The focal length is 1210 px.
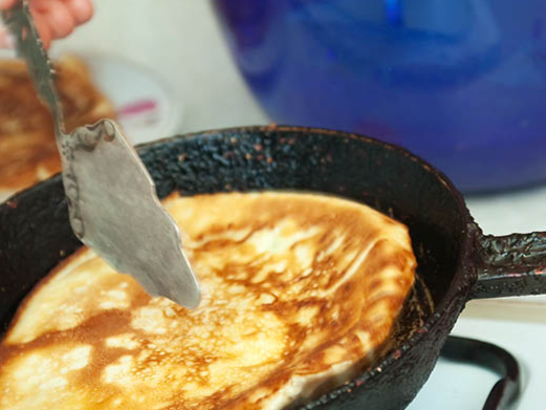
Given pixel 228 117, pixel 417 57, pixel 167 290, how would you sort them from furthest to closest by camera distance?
pixel 228 117
pixel 417 57
pixel 167 290

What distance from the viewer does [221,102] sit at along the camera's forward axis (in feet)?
3.84

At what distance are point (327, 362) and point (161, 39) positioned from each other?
795mm

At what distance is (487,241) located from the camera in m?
0.63

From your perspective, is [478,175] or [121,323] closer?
[121,323]

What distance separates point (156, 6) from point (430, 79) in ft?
2.04

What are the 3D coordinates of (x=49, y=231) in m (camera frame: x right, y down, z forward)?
(-0.14, 0.02, 0.80)

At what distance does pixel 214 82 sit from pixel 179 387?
2.02 feet

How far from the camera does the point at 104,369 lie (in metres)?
0.67

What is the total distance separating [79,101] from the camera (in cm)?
111

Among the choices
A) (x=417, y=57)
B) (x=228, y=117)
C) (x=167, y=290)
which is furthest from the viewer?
(x=228, y=117)

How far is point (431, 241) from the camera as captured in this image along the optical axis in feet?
2.44

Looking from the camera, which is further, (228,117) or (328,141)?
(228,117)

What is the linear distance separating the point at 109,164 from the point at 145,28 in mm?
717

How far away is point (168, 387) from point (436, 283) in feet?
0.60

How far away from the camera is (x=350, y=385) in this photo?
55 cm

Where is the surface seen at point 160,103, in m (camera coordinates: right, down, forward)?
(-0.10, -0.09, 1.11)

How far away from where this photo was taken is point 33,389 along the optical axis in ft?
2.20

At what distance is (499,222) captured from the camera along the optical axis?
3.04 feet

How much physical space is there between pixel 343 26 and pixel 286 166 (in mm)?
122

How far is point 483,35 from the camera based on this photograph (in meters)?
0.84

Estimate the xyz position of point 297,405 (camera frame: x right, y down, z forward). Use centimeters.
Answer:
(1, 10, 59)

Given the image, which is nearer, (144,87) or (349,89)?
(349,89)
